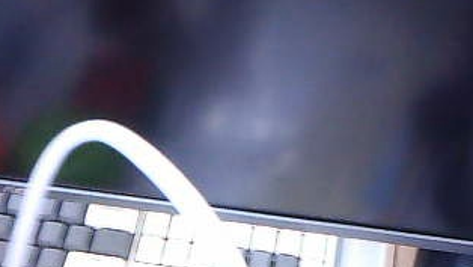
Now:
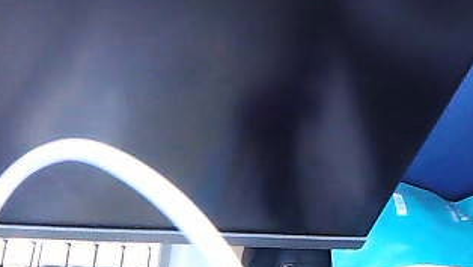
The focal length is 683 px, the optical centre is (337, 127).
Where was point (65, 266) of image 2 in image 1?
[248, 248]
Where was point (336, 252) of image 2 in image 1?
out of view
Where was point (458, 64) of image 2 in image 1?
out of view
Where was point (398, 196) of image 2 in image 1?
out of view
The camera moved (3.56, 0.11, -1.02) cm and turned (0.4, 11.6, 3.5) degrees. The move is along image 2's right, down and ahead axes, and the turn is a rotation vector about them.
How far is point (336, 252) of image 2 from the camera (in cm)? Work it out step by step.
Same point in image 1: out of view, so can't triangulate
Depth by eye: about 54.0 cm
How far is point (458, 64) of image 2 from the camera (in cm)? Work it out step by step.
Same point in image 1: out of view, so can't triangulate
Depth by eye: about 28.2 cm
